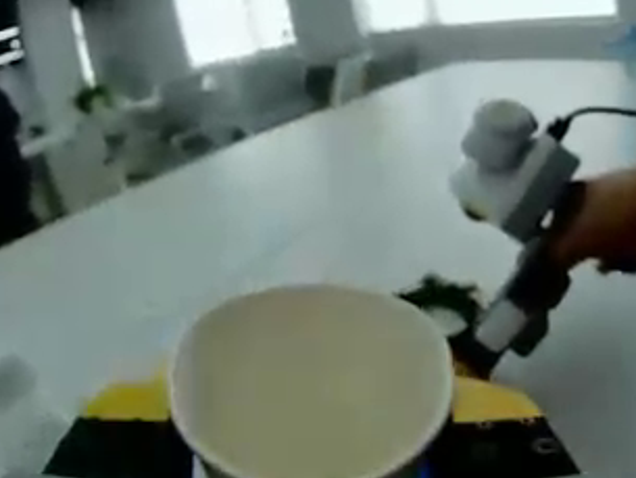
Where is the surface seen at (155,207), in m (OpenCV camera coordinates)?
(-0.331, -0.060, 0.860)

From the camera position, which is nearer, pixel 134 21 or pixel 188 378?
pixel 188 378

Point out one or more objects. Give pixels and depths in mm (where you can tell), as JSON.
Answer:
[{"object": "paper cup", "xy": [311, 414]}, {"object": "white table", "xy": [247, 226], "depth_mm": 680}]

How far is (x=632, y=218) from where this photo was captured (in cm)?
20.0

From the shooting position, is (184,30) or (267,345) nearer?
(267,345)

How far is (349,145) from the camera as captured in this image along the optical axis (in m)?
0.990

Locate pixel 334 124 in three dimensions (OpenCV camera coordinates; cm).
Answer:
(4.8, -32.1, 121.7)

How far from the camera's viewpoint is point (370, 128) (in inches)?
43.11

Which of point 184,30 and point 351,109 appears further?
point 184,30

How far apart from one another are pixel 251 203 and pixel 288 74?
84.93 inches

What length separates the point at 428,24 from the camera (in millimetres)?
2509

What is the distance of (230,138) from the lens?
2736 millimetres

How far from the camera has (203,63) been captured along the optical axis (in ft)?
14.028

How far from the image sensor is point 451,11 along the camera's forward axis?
7.753 feet

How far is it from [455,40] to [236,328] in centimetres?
275.1

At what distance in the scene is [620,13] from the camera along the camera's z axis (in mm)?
1659

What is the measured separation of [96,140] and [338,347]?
3354 millimetres

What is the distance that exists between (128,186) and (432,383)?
10.871 feet
